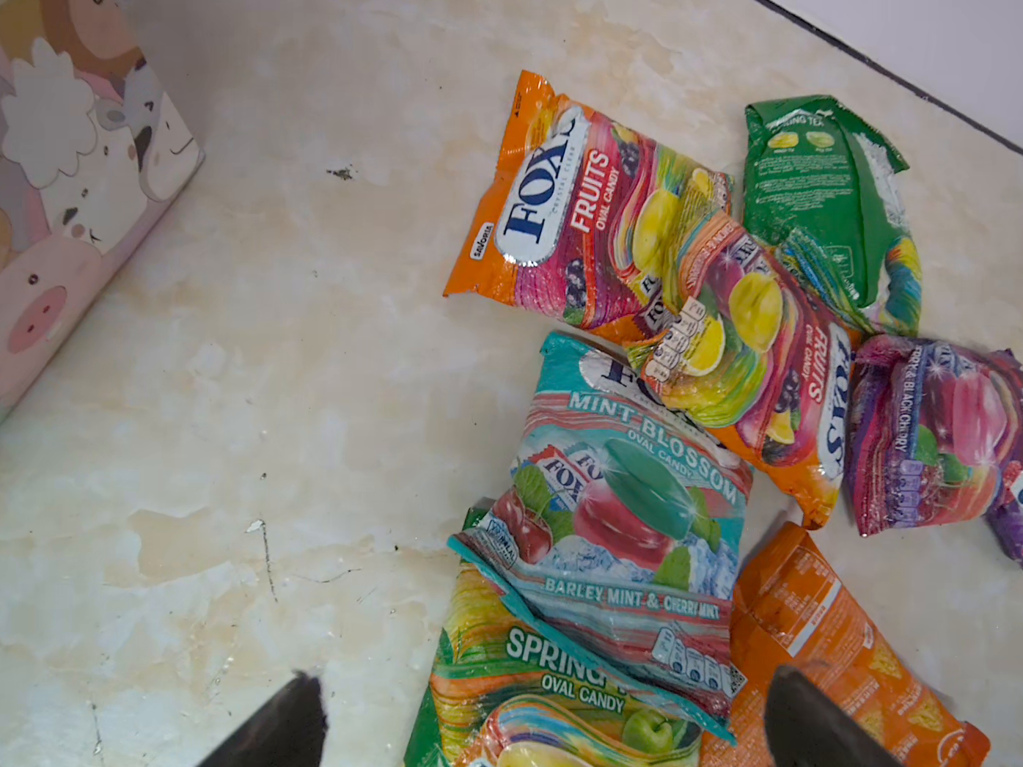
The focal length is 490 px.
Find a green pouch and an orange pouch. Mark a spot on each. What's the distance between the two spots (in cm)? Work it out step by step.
Green pouch: pixel (823, 207), depth ≈ 30.7 cm
Orange pouch: pixel (569, 244), depth ≈ 26.2 cm
Gap across the image ≈ 16.5 cm
Depth gap = 30.7 − 26.2 = 4.5 cm
Distance = √(gap across the image² + depth gap²) = √(16.5² + 4.5²) = 17.1 cm
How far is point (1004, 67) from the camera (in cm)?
41.6
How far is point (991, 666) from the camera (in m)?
0.295
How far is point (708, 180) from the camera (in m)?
0.301
